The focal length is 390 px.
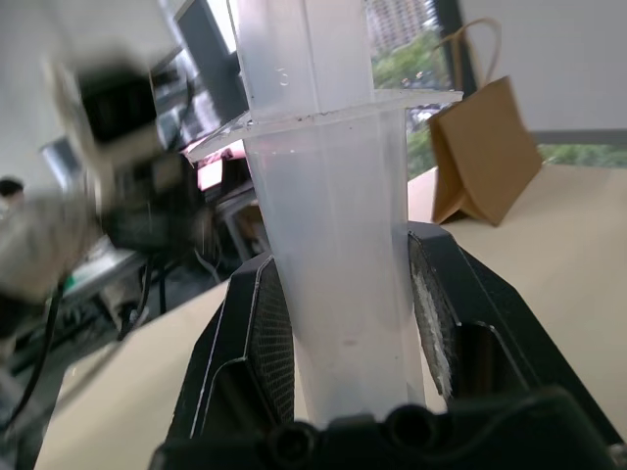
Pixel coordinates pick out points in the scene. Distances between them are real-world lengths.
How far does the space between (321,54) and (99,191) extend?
18.6 centimetres

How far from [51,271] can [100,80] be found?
0.152 meters

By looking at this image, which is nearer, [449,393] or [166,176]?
[449,393]

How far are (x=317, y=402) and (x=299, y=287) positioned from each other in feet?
0.112

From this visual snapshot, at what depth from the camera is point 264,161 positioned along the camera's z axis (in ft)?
0.271

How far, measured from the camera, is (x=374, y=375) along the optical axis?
3.82 inches

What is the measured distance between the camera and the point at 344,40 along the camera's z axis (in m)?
0.076

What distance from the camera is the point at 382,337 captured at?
9.4 centimetres

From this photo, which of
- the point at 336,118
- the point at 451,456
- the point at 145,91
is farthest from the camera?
the point at 145,91

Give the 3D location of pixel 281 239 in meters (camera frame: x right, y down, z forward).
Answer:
(-0.006, 0.001, 0.088)

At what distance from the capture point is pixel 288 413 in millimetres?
73

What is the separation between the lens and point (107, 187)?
0.697ft

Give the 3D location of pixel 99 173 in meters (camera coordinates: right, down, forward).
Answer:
(-0.115, -0.034, 0.211)

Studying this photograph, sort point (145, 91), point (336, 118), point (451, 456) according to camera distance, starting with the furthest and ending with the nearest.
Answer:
point (145, 91) > point (336, 118) > point (451, 456)

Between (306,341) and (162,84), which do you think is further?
(162,84)

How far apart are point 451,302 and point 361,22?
0.057 m

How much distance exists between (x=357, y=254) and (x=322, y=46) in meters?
0.043

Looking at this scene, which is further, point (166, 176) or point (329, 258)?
point (166, 176)

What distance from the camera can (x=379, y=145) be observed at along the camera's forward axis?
0.081 metres

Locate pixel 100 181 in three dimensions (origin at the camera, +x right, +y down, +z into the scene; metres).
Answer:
(-0.116, -0.030, 0.213)

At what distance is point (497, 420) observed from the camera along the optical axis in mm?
55

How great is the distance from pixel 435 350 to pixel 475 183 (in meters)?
0.463

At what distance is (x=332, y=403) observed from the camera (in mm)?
100
